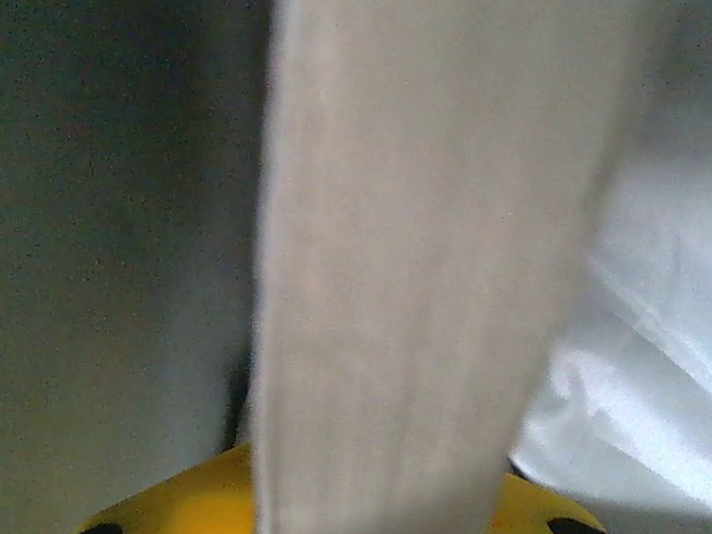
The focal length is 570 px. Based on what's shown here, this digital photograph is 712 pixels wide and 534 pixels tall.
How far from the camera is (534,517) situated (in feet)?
0.214

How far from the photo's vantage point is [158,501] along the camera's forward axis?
0.068 metres

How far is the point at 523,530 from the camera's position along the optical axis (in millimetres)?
63

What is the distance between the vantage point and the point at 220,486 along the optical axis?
0.237ft

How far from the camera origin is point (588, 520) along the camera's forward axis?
0.066 m

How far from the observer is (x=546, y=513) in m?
0.066
